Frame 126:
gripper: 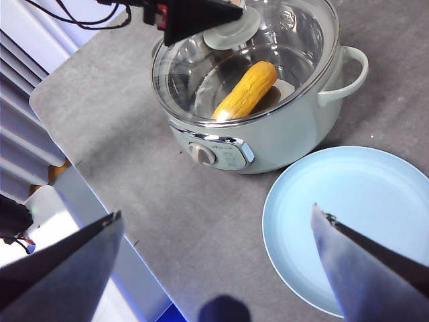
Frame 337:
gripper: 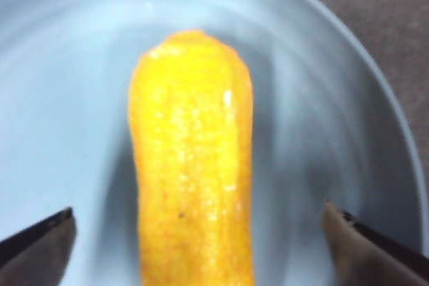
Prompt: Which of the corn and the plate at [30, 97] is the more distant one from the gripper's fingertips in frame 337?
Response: The plate

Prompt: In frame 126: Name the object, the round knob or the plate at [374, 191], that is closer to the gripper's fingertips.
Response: The round knob

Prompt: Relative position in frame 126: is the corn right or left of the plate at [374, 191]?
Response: Left

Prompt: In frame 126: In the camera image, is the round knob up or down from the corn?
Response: Down

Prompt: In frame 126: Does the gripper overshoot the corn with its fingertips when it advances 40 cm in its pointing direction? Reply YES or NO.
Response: YES

